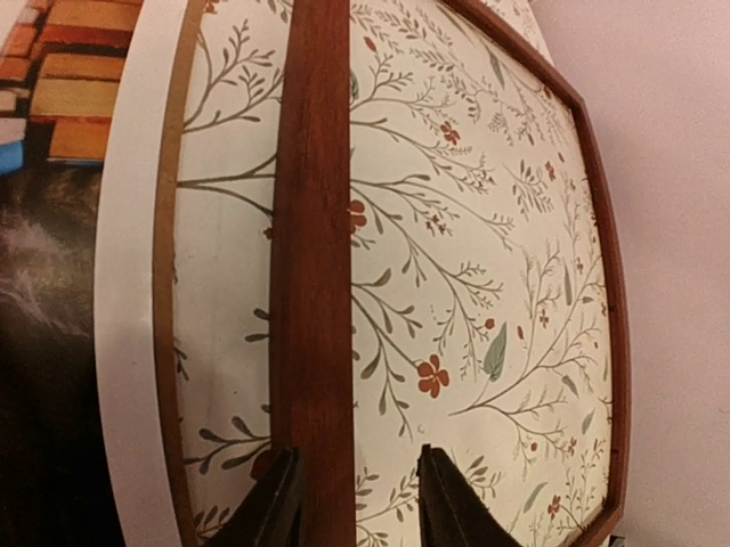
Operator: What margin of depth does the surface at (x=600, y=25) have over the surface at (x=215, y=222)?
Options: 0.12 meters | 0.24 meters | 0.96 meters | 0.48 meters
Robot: 0.24 meters
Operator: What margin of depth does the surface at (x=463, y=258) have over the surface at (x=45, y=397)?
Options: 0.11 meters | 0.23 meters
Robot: 0.11 meters
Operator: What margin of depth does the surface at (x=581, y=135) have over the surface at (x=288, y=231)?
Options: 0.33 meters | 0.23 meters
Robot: 0.23 meters
